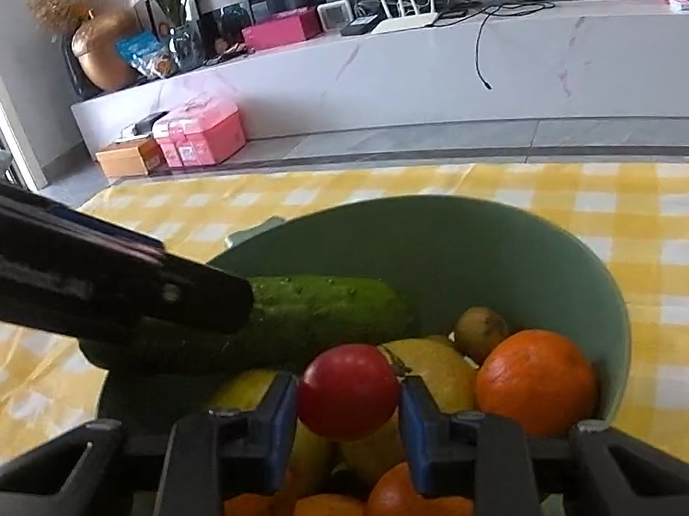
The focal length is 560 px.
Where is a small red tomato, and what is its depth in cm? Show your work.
Location: (347, 398)
Edge pixels: (348, 345), (348, 441)
Apparent size = 441 - 345 = 96 px
Physical size ≈ 2.5 cm
Depth = focal length × physical size / apparent size = 560 × 2.5 / 96 = 14.6 cm
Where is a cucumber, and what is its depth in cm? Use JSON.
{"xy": [301, 318], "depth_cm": 22.9}
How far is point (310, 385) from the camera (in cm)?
14.0
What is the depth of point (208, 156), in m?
1.886
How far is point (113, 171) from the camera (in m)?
2.138
